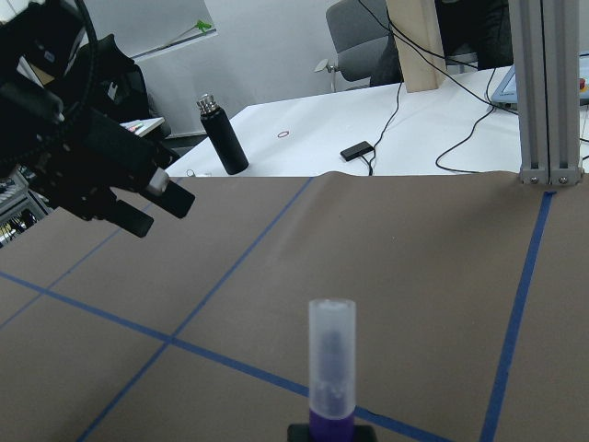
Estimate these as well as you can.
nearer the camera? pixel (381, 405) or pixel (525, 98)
Pixel (381, 405) is the nearer one.
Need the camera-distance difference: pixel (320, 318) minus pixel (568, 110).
Approximately -0.329 m.
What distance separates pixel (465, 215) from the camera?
I'd say 0.566 m.
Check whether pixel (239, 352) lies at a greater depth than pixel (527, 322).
yes
